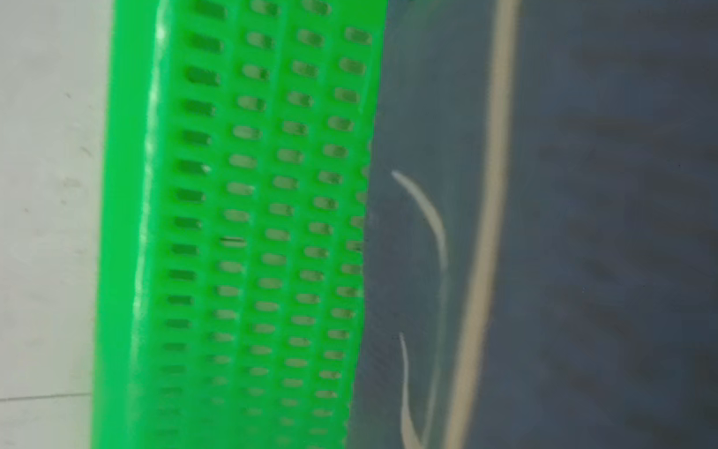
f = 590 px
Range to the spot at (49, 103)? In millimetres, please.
174 millimetres

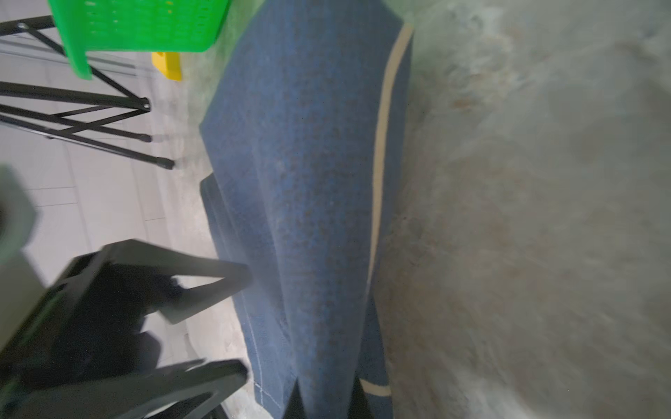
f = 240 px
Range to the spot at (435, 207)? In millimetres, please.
89 millimetres

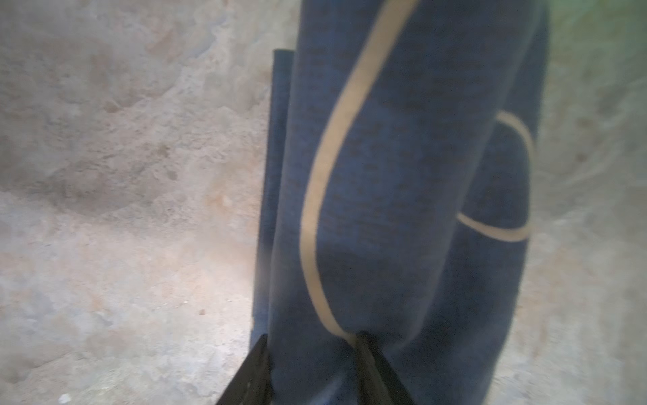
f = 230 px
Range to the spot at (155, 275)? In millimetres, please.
143 millimetres

